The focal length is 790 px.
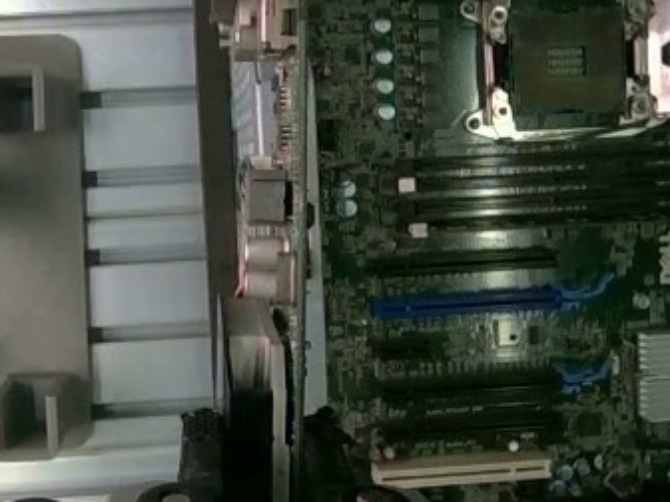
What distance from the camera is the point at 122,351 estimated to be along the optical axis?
0.395 m

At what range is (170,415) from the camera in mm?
402

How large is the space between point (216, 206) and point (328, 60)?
0.292 feet

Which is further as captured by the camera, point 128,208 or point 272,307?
point 128,208

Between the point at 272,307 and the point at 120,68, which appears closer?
the point at 272,307

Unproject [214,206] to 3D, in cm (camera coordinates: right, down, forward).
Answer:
(-5.9, -2.2, 37.9)

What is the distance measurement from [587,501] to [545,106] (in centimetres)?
19.7

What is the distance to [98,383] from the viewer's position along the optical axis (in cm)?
39.5

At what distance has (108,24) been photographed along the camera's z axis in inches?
14.86

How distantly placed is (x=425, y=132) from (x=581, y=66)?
83 mm

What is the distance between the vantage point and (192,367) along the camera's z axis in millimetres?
402

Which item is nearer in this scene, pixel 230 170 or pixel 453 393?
pixel 230 170

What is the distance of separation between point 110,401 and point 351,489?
0.307 m

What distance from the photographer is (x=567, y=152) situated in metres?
0.403

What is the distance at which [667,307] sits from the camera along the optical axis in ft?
1.385

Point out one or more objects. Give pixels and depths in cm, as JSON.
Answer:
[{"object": "motherboard", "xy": [547, 210], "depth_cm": 40.4}]

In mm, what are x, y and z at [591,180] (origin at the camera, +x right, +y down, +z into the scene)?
(125, -36, 406)

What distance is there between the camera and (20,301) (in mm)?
379
